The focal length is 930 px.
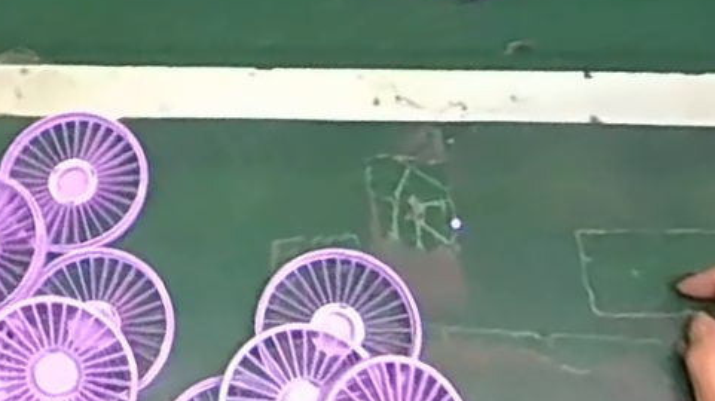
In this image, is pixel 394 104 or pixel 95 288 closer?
pixel 95 288

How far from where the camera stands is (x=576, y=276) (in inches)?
22.04

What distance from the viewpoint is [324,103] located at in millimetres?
586

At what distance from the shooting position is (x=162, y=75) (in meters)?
0.583

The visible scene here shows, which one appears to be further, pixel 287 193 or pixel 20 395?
pixel 287 193

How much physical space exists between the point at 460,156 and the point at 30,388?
0.283m

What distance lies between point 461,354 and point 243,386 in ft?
0.409

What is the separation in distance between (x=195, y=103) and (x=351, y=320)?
0.169 meters

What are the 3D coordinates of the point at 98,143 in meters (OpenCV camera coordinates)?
(-0.154, -0.034, 0.542)

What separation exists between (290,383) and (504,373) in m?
0.121

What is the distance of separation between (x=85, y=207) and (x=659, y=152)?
0.341m

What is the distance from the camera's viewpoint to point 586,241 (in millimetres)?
571

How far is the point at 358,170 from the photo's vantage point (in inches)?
22.36

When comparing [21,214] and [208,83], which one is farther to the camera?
[208,83]

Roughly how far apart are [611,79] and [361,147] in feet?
0.541

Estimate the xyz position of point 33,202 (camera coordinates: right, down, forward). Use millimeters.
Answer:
(-183, 1, 507)

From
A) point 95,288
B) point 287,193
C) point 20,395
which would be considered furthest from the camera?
point 287,193

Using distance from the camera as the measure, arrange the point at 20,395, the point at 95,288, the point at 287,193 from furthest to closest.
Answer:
the point at 287,193
the point at 95,288
the point at 20,395

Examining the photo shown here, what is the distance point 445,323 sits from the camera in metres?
0.538

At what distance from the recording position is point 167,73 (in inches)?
23.00

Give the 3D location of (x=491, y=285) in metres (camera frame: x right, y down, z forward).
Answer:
(0.073, 0.049, 0.553)

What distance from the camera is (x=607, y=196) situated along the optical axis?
586 millimetres

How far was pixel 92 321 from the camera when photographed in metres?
0.486
